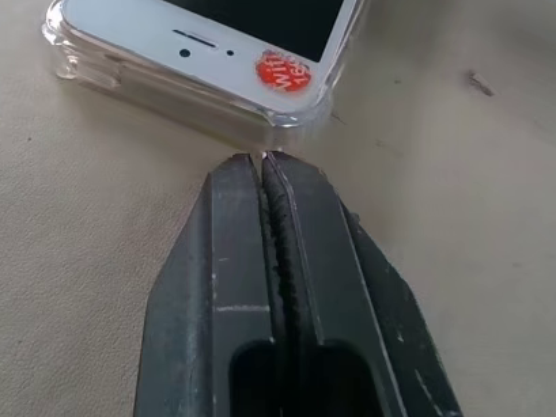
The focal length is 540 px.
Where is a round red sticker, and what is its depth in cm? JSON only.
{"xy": [287, 76], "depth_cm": 10.5}
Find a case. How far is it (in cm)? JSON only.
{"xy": [82, 60], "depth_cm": 10.9}
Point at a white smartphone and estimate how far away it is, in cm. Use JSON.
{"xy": [242, 22], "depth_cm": 11.2}
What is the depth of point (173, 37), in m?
0.107
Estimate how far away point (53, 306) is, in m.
0.087
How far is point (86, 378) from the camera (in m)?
0.081
